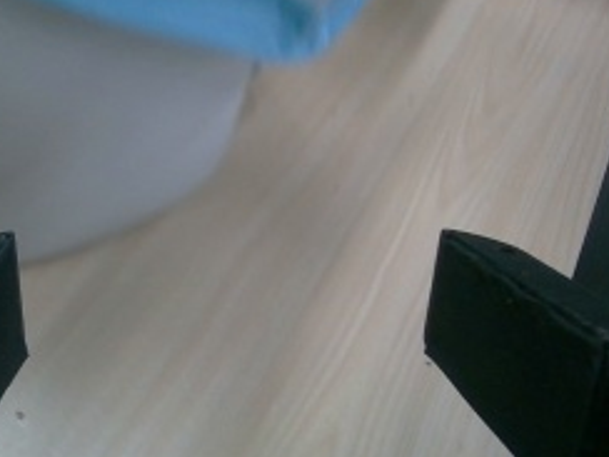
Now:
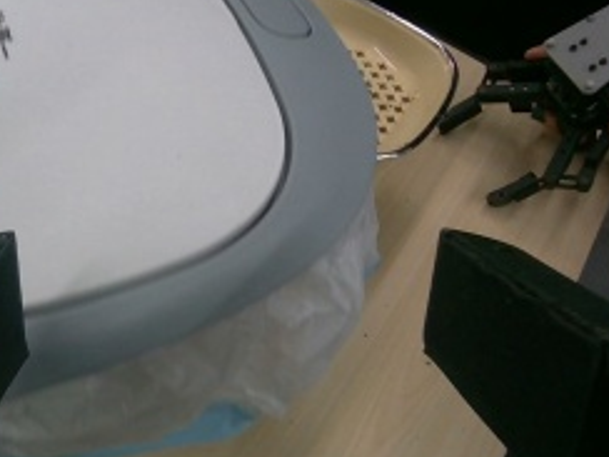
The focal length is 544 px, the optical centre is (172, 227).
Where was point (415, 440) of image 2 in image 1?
[487, 199]
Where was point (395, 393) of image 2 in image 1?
[455, 154]
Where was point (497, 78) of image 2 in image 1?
out of view
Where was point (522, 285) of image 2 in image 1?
on the gripper
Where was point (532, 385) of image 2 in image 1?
on the gripper
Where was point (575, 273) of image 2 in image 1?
out of view
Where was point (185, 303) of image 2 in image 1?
out of view
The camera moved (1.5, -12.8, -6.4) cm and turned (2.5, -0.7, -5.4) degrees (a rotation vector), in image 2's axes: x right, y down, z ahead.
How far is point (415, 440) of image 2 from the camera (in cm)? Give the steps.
Same point in image 1: (487, 199)
Lens distortion: small
Corrected for the turn = (487, 199) rotated by (-2.5, 0.7, 5.4) degrees = (496, 253)
Parallax in y = 253 - 440 = -187 px
Pixels from centre = 253 - 227 = 26 px
Depth = (focal length * move down - pixels from centre * move ahead) / parallax = (544 * (-12.8) - 26 * (-6.4)) / (-187) = (-6963.2 - (-166.4)) / (-187) = -6796.8 / (-187) = 36.3 cm
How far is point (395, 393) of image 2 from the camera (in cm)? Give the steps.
Same point in image 1: (455, 154)
Lens distortion: small
Corrected for the turn = (455, 154) rotated by (-2.5, 0.7, 5.4) degrees = (467, 205)
Parallax in y = 205 - 393 = -188 px
Pixels from centre = 205 - 227 = -22 px
Depth = (focal length * move down - pixels from centre * move ahead) / parallax = (544 * (-12.8) - (-22) * (-6.4)) / (-188) = (-6963.2 - 140.8) / (-188) = -7104 / (-188) = 37.8 cm
